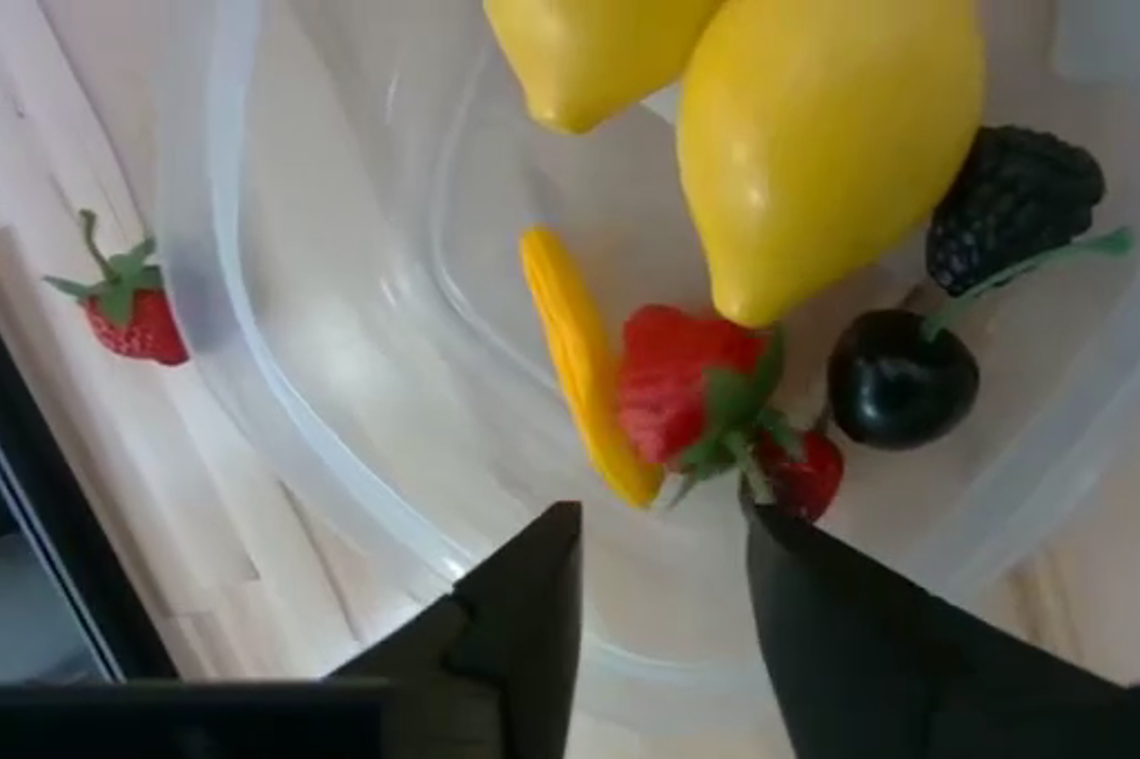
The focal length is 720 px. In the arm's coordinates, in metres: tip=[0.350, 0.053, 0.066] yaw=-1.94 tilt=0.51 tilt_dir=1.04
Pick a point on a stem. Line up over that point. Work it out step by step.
Stem: at (1011, 270)
Spot straight below the gripper: (729, 476)
Gap right in the picture ≈ 0.042 m
Gap up in the picture ≈ 0.039 m
Picture right, in the arm's axes = (cos(yaw), sin(yaw)) = (cos(-1.94), sin(-1.94)) = (-0.361, -0.933)
Picture up, in the arm's axes = (-sin(yaw), cos(yaw)) = (0.933, -0.361)
Move = gap right × picture right + gap up × picture up = 0.042 × (-0.361, -0.933) + 0.039 × (0.933, -0.361) = (0.021, -0.053) m
New position = tip + move = (0.350, 0.053) + (0.021, -0.053) = (0.371, 0.000) m
Distance to move = √(0.021² + (-0.053)²) = 0.057 m
Lined up already (within 0.02 m)? 0.057 ≥ 0.02, so no
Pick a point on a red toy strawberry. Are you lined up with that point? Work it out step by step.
Red toy strawberry: at (121, 301)
Spot straight below the gripper: (729, 476)
Gap right in the picture ≈ -0.195 m
Gap up in the picture ≈ 0.022 m
Picture right, in the arm's axes = (cos(yaw), sin(yaw)) = (cos(-1.94), sin(-1.94)) = (-0.361, -0.933)
Picture up, in the arm's axes = (-sin(yaw), cos(yaw)) = (0.933, -0.361)
Move = gap right × picture right + gap up × picture up = -0.195 × (-0.361, -0.933) + 0.022 × (0.933, -0.361) = (0.091, 0.174) m
New position = tip + move = (0.350, 0.053) + (0.091, 0.174) = (0.441, 0.227) m
Distance to move = √(0.091² + 0.174²) = 0.196 m
Lined up (within 0.02 m)? 0.196 ≥ 0.02, so no
